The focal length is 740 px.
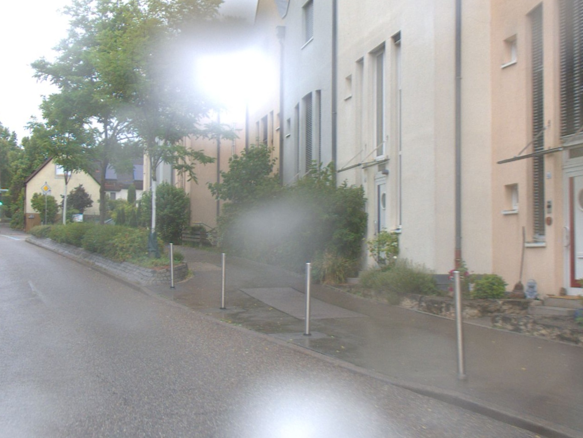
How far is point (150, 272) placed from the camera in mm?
17088

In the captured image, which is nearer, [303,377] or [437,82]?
[303,377]

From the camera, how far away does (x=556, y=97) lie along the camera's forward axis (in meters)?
12.8

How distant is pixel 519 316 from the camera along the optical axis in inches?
419

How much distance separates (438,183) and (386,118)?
3222mm

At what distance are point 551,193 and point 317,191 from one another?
248 inches

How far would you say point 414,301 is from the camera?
44.1 ft

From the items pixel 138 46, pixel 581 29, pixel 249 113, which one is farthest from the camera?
pixel 249 113

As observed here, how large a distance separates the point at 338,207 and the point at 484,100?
4.34 meters

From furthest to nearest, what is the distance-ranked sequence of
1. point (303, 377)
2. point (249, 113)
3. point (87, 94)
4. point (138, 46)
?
point (249, 113), point (87, 94), point (138, 46), point (303, 377)

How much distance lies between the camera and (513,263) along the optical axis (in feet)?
45.4

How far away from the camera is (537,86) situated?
1353 centimetres

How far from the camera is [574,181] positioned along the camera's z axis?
12.5 m

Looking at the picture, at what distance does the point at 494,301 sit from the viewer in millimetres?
12252

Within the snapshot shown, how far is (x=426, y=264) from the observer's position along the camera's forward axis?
1448 cm

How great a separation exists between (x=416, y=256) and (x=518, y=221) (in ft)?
7.10

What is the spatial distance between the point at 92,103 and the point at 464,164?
14251 mm

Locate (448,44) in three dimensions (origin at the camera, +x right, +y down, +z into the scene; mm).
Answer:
(2997, -3182, 14337)

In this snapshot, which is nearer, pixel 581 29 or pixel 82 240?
pixel 581 29

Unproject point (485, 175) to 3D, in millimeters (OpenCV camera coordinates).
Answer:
(3739, -793, 14466)

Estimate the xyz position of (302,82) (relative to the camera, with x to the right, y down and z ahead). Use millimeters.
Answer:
(318, -3970, 22727)

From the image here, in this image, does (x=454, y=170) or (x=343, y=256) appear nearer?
(x=454, y=170)

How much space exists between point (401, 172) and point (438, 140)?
203 centimetres
